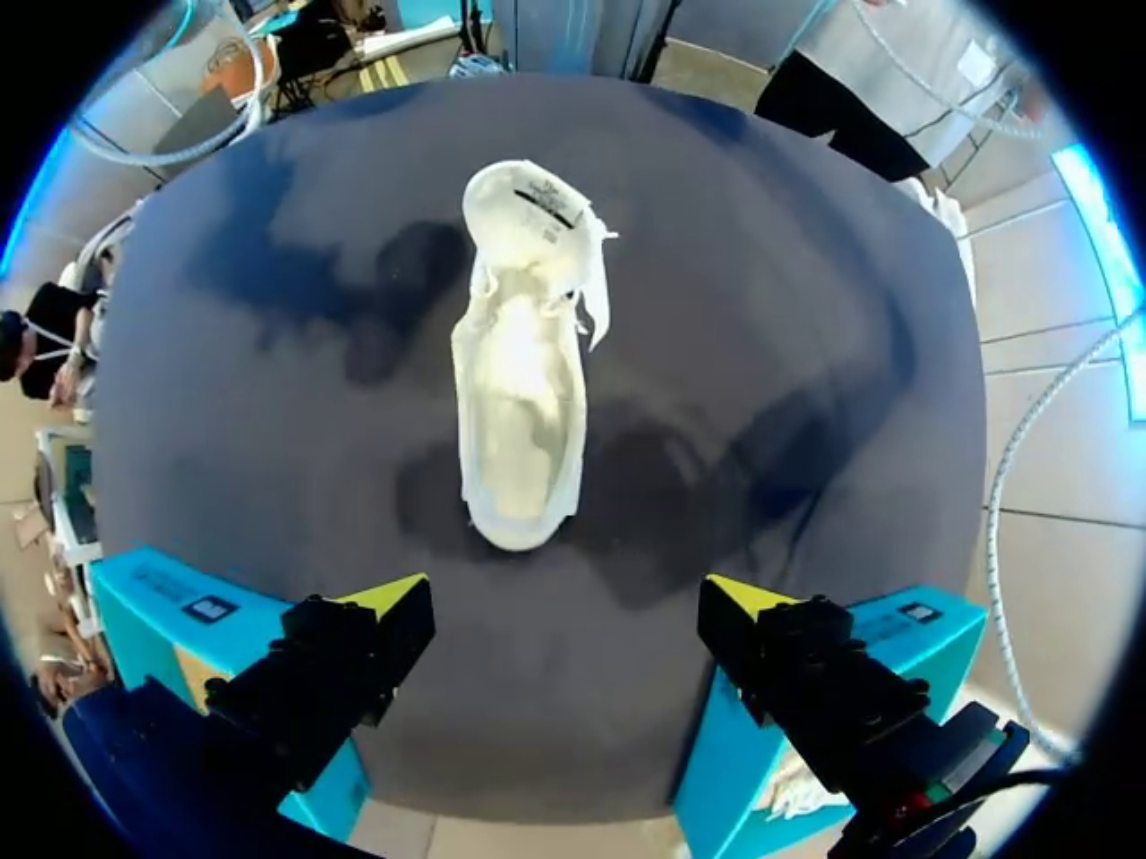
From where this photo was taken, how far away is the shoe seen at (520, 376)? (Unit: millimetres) ~215 millimetres.
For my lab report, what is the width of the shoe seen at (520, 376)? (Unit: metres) ~0.072 metres.
